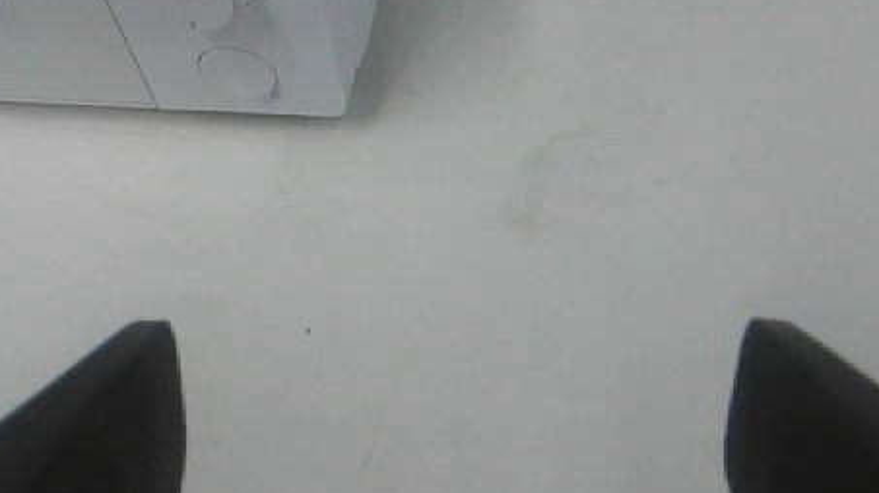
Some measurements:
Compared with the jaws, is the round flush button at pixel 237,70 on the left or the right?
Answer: Left.
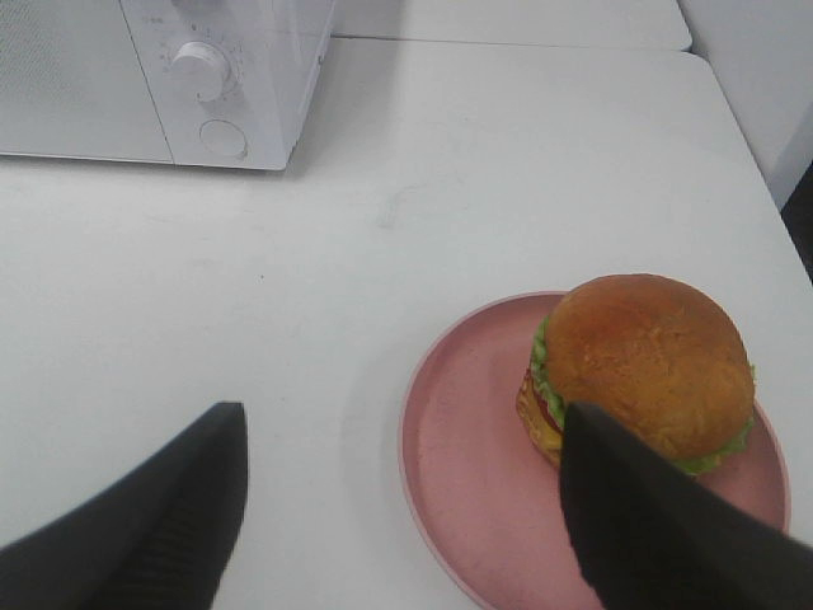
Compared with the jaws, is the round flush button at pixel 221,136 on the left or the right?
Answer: Left.
